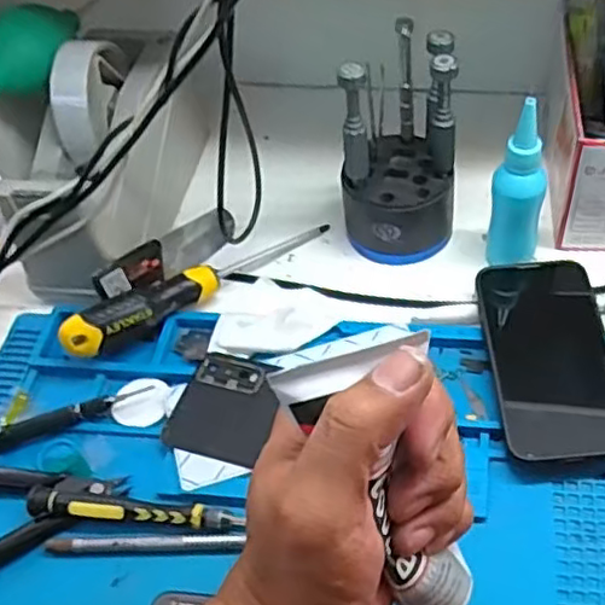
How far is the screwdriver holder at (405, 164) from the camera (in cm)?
48.9
